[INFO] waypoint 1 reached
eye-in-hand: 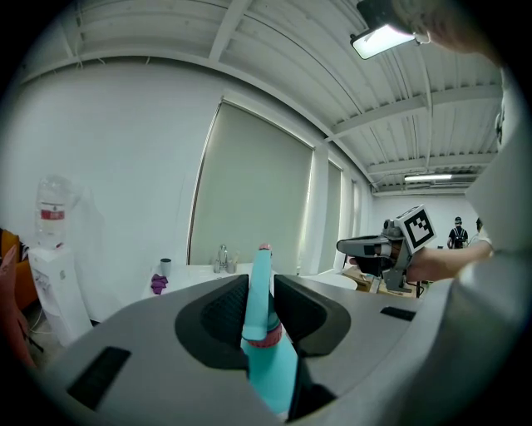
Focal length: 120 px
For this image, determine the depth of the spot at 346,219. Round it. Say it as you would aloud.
seven feet

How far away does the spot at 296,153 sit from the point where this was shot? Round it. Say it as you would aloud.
five feet

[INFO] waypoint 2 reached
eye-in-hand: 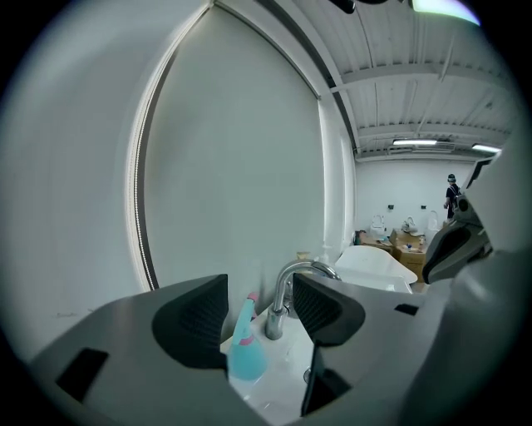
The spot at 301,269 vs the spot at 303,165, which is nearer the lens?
the spot at 301,269

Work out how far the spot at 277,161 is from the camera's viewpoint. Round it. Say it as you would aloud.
two feet

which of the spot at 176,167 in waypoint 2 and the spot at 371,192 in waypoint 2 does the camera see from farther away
the spot at 371,192 in waypoint 2

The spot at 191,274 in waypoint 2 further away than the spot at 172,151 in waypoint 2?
yes

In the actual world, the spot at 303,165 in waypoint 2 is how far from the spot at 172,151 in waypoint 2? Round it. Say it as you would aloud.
three feet

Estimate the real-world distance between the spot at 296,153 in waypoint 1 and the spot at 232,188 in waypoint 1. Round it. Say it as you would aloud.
three feet

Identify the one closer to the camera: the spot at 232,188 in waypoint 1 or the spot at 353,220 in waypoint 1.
the spot at 232,188 in waypoint 1

